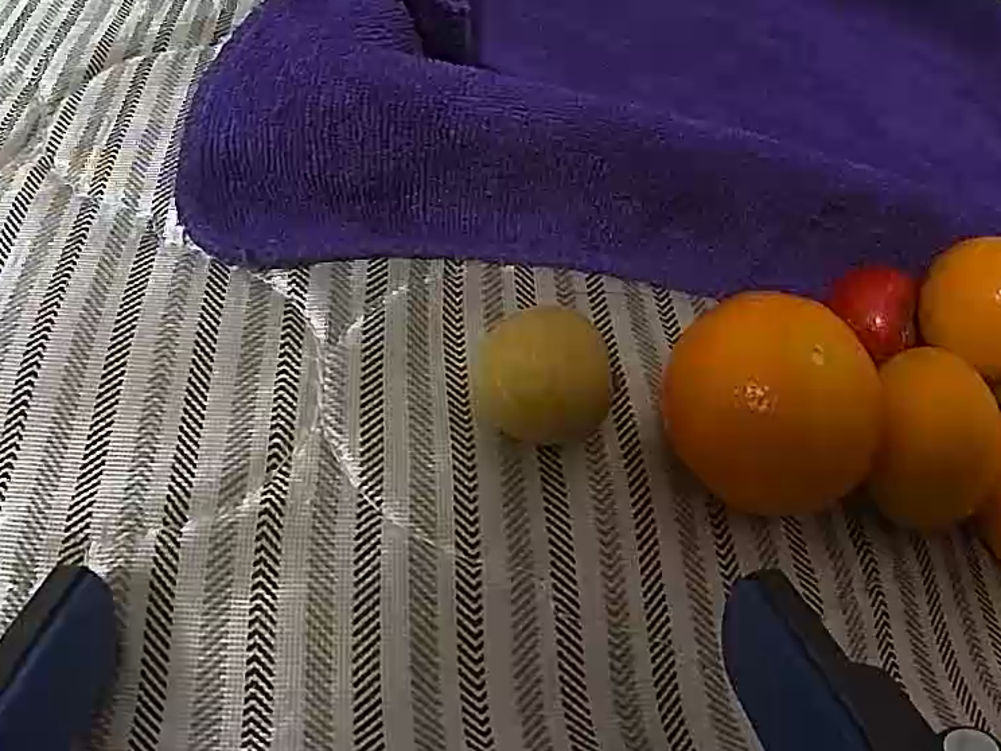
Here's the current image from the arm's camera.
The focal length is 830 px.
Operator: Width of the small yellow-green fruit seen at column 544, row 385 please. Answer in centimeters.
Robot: 2 cm.
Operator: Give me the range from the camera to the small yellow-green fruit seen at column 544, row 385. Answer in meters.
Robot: 0.13 m.
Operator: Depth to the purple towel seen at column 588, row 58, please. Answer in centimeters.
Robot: 23 cm.
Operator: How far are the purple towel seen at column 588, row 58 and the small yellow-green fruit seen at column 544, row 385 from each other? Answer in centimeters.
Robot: 13 cm.
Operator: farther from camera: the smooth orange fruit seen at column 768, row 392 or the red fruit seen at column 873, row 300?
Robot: The red fruit.
